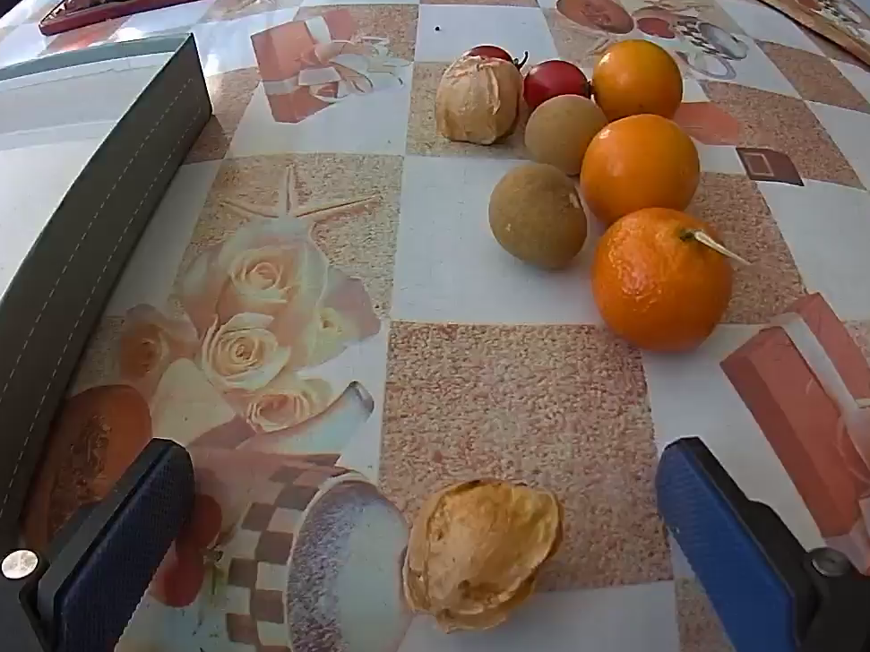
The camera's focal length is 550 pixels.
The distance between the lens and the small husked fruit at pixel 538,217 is 4.4 inches.
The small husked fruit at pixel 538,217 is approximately 0.9 inches in width.
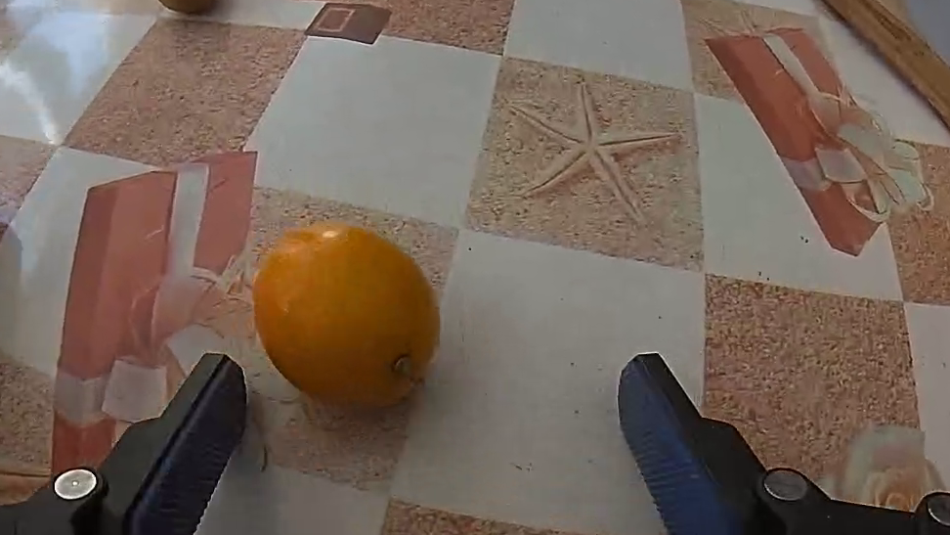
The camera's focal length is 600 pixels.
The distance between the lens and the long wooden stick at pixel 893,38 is 7.1 inches.
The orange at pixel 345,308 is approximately 1.3 inches in width.
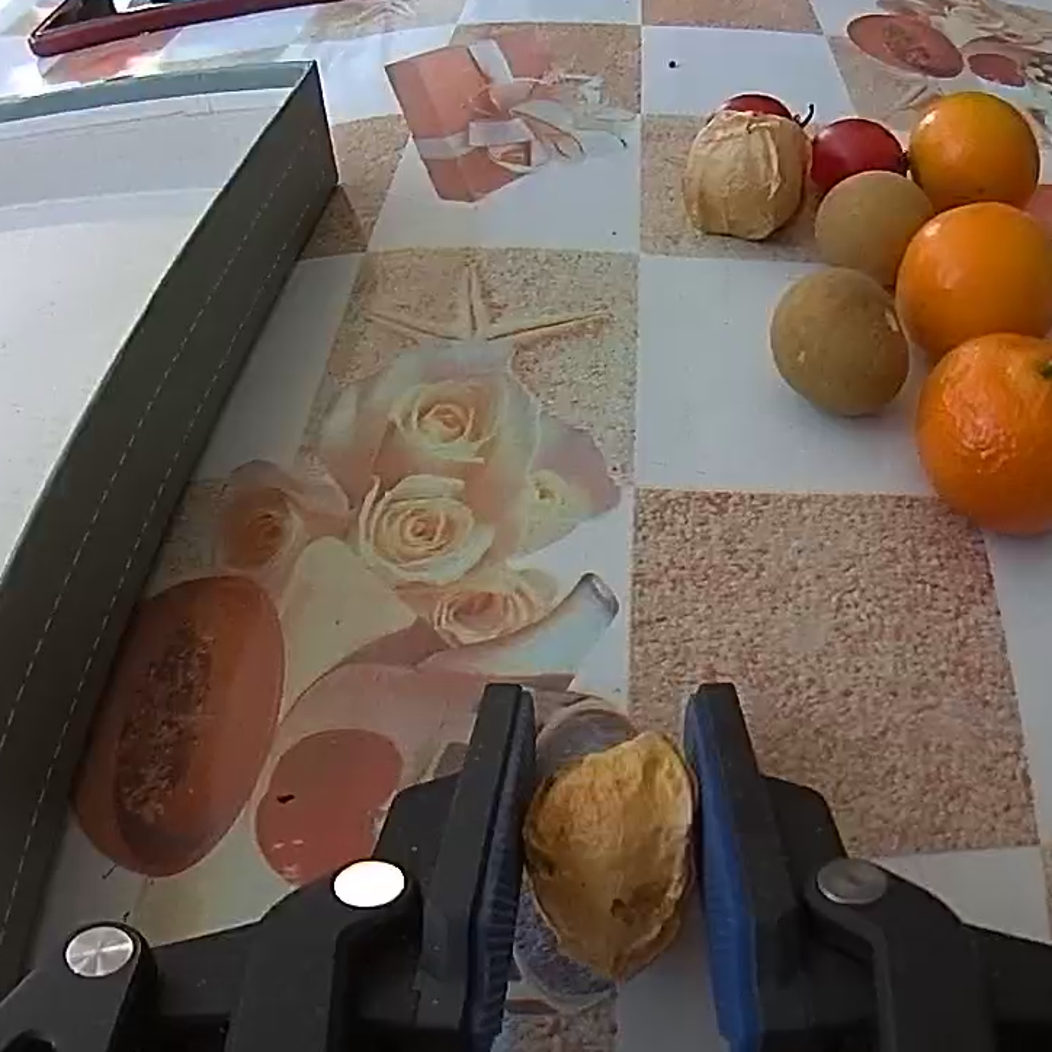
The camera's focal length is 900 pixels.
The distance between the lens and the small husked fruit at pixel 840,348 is 6.0 inches.
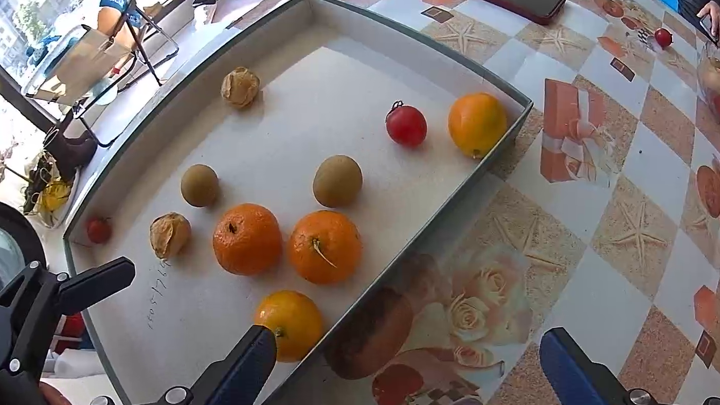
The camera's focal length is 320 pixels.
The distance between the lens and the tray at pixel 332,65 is 8.1 inches.
